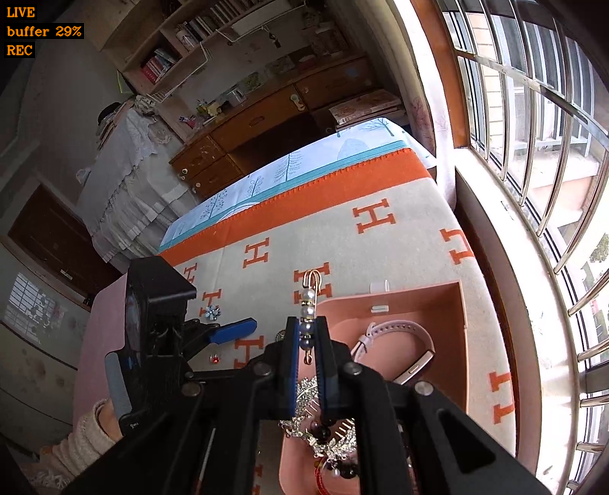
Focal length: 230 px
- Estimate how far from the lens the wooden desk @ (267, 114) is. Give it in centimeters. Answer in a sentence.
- The distance between the lens and the wooden desk @ (267, 114) is 91.5 centimetres.
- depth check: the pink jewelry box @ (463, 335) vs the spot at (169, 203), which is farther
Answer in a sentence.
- Out of the pink jewelry box @ (463, 335) and the spot at (169, 203), the one further from the camera is the spot at (169, 203).
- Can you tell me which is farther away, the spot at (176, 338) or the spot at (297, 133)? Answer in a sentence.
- Of the pair the spot at (176, 338) and the spot at (297, 133), the one farther out is the spot at (297, 133).
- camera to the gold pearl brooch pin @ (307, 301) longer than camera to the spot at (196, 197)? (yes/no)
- No.
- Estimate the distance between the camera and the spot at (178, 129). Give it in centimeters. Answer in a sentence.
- Seen from the camera, the spot at (178, 129) lies at a depth of 118.5 centimetres.
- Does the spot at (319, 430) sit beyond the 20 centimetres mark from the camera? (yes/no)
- No.
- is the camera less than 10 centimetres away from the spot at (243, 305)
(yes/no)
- No.
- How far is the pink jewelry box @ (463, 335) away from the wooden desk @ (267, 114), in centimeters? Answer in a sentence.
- The segment joining the pink jewelry box @ (463, 335) and the wooden desk @ (267, 114) has a length of 111.6 centimetres.
